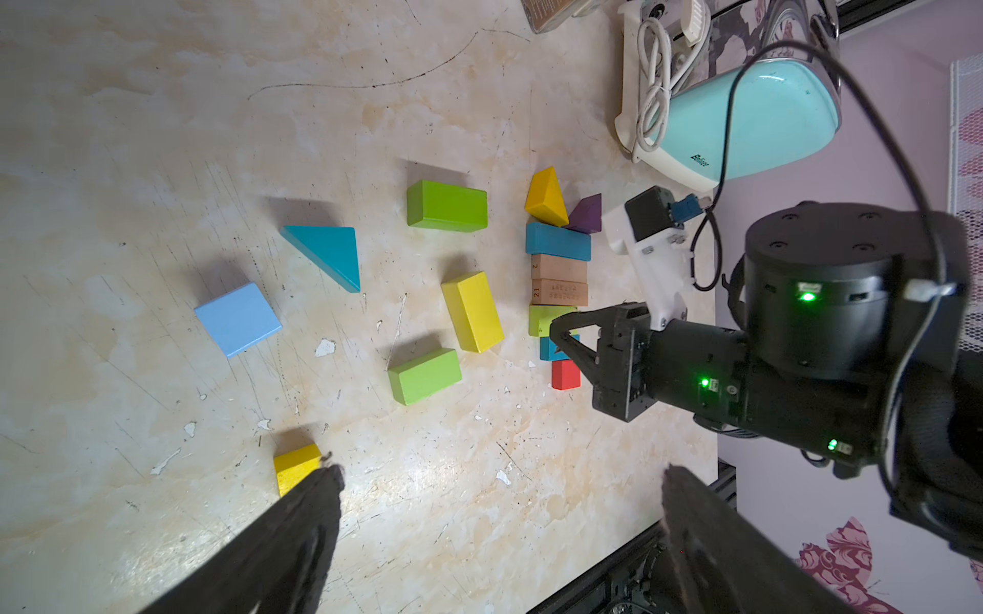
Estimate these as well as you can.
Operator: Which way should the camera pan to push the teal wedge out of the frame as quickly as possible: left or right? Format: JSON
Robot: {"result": "right"}
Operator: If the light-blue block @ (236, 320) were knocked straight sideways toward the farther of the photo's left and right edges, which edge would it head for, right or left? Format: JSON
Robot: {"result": "right"}
